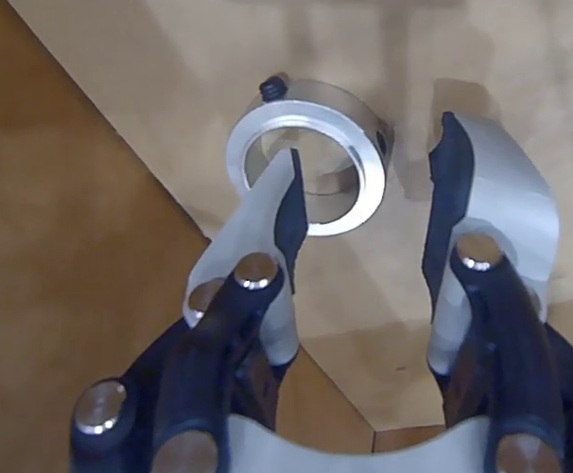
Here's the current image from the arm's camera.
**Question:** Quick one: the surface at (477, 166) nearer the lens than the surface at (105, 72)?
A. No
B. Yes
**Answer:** B

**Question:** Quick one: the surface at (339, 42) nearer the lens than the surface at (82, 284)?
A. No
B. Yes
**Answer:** B

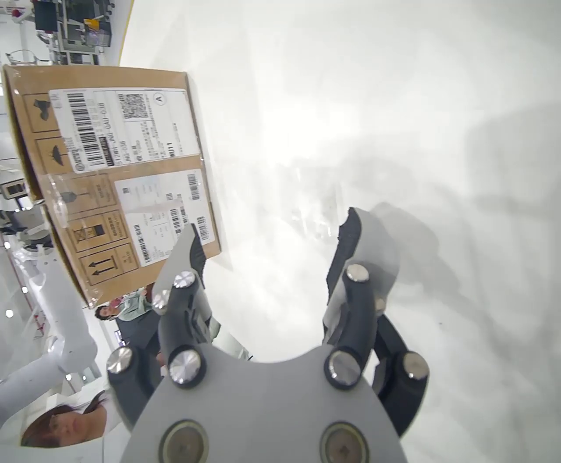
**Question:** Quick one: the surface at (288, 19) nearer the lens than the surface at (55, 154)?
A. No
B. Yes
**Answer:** B

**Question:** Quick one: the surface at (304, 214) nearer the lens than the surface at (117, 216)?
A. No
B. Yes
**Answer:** B

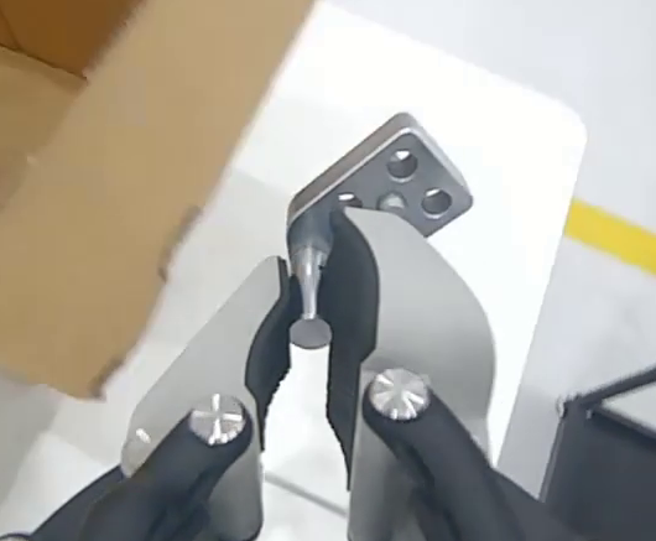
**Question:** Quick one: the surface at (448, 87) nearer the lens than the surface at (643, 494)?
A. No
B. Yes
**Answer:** B

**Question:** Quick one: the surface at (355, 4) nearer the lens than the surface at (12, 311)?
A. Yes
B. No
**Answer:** B

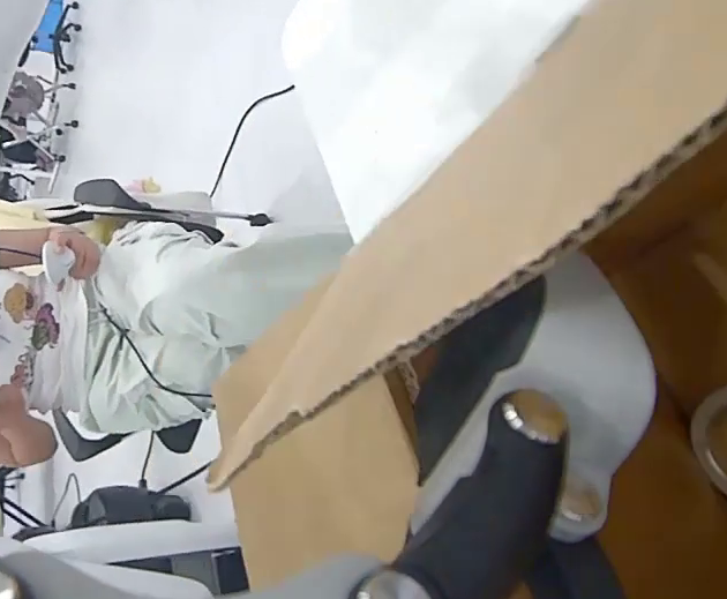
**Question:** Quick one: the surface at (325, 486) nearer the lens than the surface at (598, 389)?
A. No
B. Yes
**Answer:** A

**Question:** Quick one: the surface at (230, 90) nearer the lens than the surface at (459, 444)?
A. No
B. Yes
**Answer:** A

